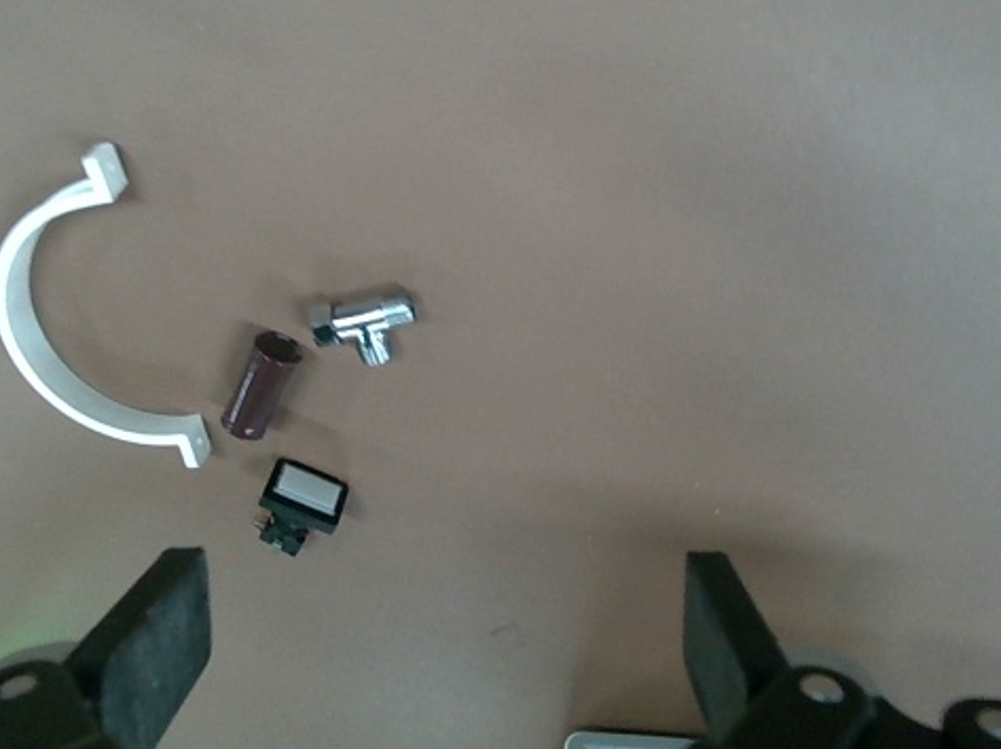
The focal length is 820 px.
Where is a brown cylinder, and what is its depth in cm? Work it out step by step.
Location: (261, 381)
Endpoints: (240, 439), (283, 335)
Size in pixels = √((283 − 240)² + (439 − 335)²) = 113 px
True size ≈ 6.7 cm
Distance = focal length × true size ÷ size in pixels = 820 × 6.7 ÷ 113 = 48.6 cm
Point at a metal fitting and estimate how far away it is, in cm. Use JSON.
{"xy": [367, 326], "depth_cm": 46.6}
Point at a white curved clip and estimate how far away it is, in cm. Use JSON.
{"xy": [34, 358], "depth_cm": 48.0}
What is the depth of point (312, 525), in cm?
50.6
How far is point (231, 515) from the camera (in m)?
0.54
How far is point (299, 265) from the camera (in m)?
0.47
